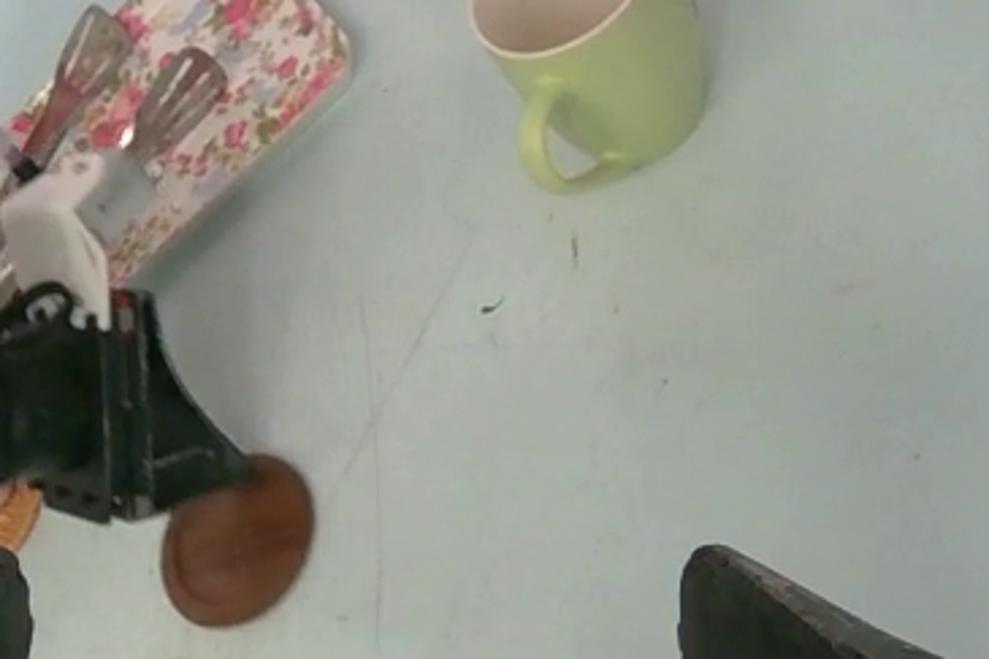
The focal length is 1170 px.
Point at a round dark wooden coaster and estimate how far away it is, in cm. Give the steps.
Location: (237, 543)
Endpoints: (170, 595), (310, 498)
Size in the image = sqrt((310 - 170)^2 + (595 - 498)^2) = 170 px
Actual size: about 8.8 cm
Distance from the camera = focal length * actual size / size in the image = 1170 * 8.8 / 170 = 60.6 cm
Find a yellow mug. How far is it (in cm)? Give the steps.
Location: (619, 80)
Endpoints: (503, 68), (692, 0)
Size in the image = sqrt((692 - 503)^2 + (68 - 0)^2) = 201 px
Actual size: about 8.3 cm
Distance from the camera = focal length * actual size / size in the image = 1170 * 8.3 / 201 = 48.3 cm
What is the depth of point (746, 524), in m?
0.45
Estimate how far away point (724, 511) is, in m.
0.46
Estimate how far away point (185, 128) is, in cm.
72.0
